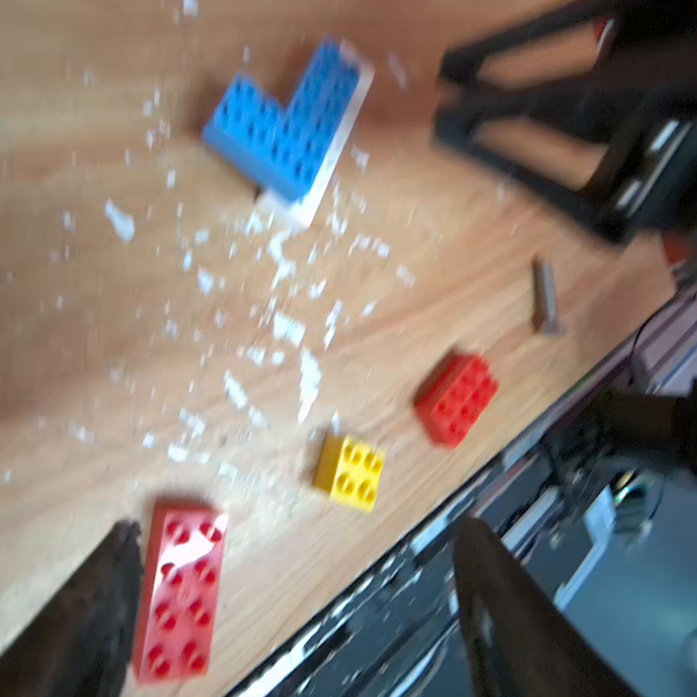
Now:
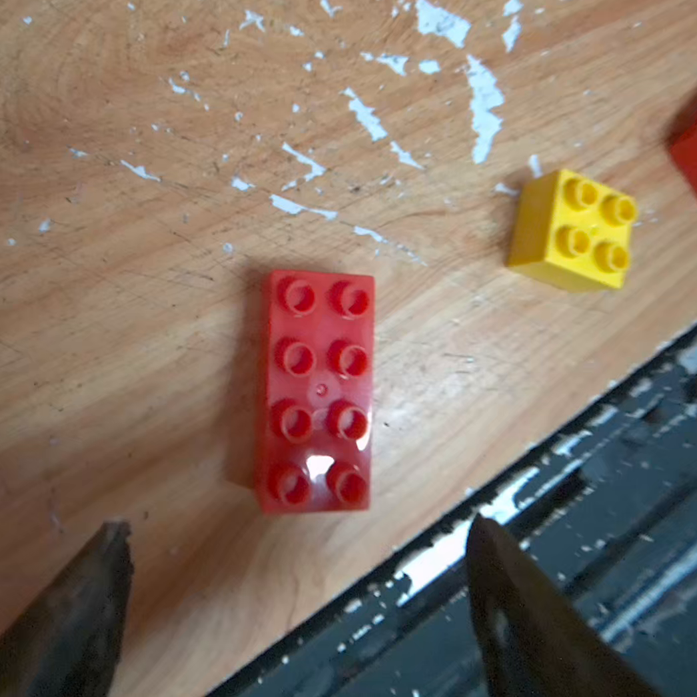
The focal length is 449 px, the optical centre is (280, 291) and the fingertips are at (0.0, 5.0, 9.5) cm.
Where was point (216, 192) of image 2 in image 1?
[132, 446]
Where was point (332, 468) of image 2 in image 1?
[187, 648]
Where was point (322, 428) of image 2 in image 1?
[184, 622]
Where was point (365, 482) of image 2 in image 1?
[207, 655]
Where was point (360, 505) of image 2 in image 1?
[202, 672]
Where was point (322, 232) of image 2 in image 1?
[199, 471]
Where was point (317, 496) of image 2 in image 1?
[175, 669]
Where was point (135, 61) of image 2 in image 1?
[89, 358]
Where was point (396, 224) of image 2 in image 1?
[247, 463]
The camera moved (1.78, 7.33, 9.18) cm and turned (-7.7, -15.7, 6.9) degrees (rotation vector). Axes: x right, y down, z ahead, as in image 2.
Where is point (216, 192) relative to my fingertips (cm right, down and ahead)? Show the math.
In image 1: (132, 446)
Lens distortion: small, but non-square pixels can throw off triangulation
Estimated depth ≈ 14.2 cm
Right of the camera ≈ -2.0 cm
Down from the camera ≈ -2.9 cm
From the fingertips = (right, down, depth) - fingertips = (-2.0, -2.9, 14.2) - (0.0, 5.0, 9.5) = (-2.0, -7.9, 4.7) cm
Would the fingertips close on that exact spot? no
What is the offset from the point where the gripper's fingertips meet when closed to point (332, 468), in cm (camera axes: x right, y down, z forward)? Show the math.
In image 1: (187, 648)
Lens distortion: small, but non-square pixels can throw off triangulation
Estimated depth ≈ 12.4 cm
Right of the camera ≈ 1.4 cm
Down from the camera ≈ 4.6 cm
From the fingertips = (right, down, depth) - fingertips = (1.4, 4.6, 12.4) - (0.0, 5.0, 9.5) = (1.4, -0.4, 2.9) cm
Would the fingertips close on that exact spot? no
